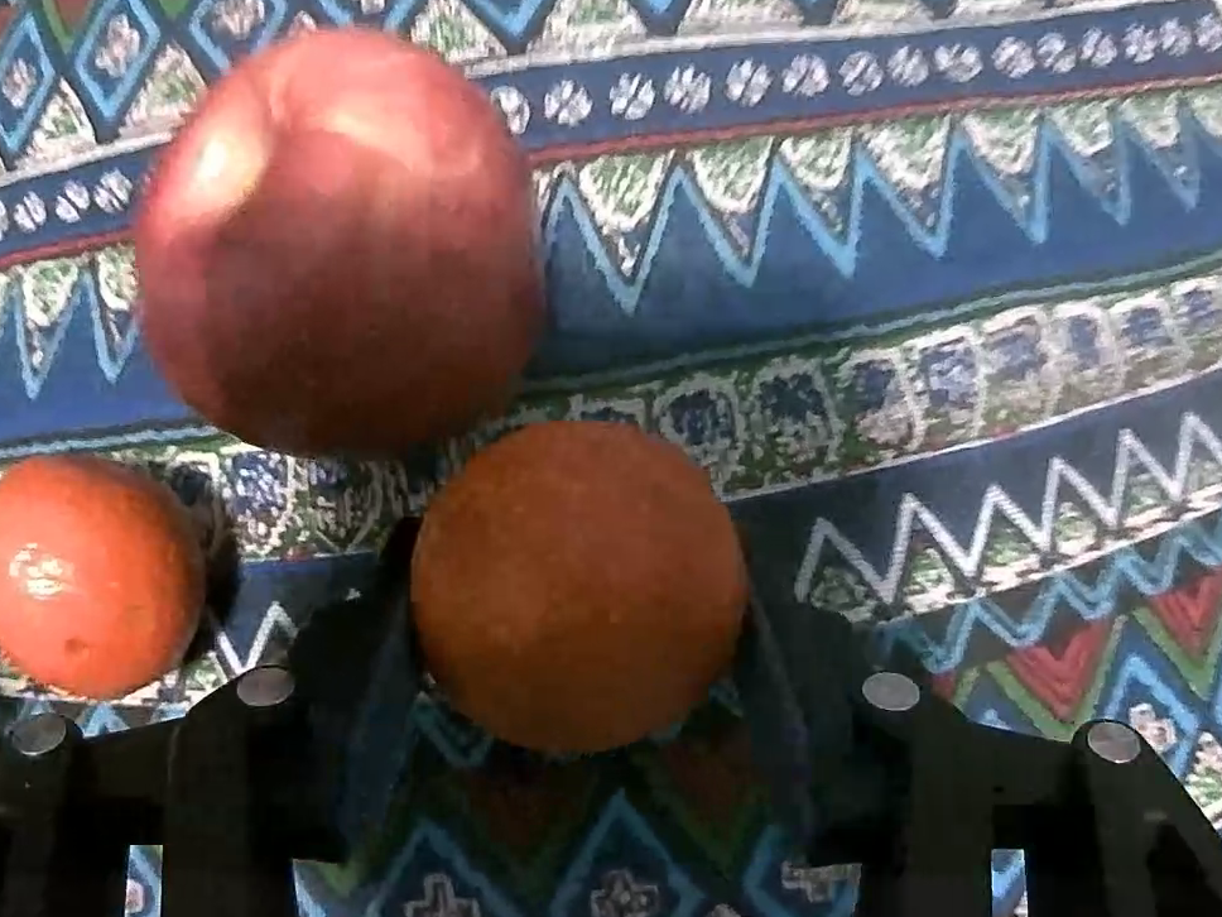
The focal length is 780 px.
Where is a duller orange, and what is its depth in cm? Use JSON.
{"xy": [580, 587], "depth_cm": 8.7}
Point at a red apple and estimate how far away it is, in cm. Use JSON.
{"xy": [340, 238], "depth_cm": 9.8}
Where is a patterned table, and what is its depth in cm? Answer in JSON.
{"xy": [990, 313], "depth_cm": 15.1}
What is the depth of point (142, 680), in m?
0.11
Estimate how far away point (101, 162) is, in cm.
17.0
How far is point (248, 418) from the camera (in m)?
0.11
